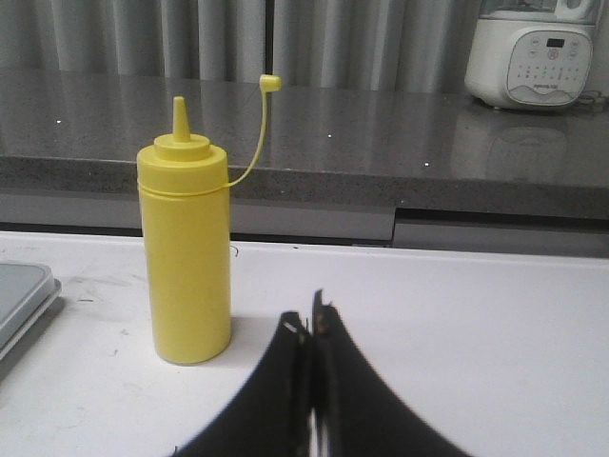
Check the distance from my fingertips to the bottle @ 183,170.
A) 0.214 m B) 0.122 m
A)
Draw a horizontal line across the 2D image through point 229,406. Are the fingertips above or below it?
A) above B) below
A)
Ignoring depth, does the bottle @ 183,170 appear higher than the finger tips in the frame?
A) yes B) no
A)
